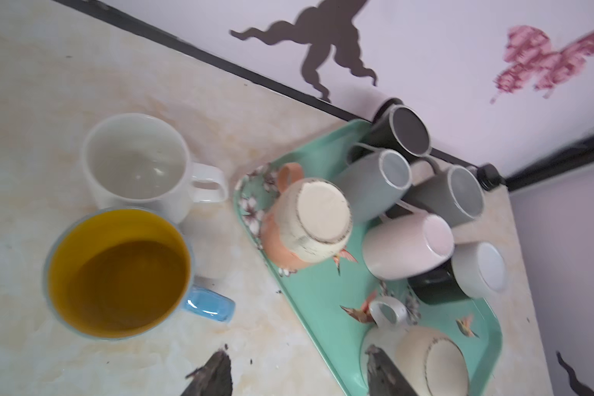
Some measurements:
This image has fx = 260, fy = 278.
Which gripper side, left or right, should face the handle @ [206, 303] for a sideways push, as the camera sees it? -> left
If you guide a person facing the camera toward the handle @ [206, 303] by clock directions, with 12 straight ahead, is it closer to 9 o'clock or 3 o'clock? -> 3 o'clock
